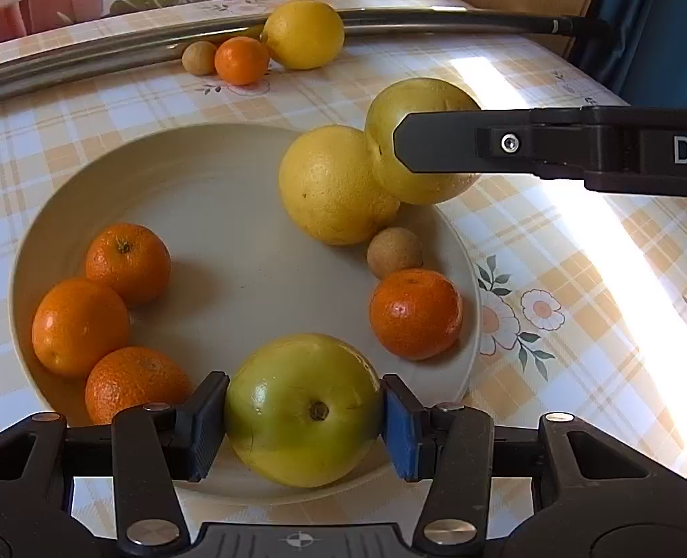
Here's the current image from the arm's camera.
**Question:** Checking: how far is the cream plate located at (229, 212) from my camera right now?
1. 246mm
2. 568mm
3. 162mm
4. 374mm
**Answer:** 1.

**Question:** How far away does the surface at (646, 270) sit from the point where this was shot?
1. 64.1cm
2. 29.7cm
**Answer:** 2.

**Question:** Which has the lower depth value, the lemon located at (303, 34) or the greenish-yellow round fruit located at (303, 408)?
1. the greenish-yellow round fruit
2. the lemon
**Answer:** 1.

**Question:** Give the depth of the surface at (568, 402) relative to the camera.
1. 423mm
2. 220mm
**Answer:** 2.

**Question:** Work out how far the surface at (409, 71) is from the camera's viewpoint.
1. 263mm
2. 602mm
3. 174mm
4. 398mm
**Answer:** 4.

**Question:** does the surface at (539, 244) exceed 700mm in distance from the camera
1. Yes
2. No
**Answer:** 2.

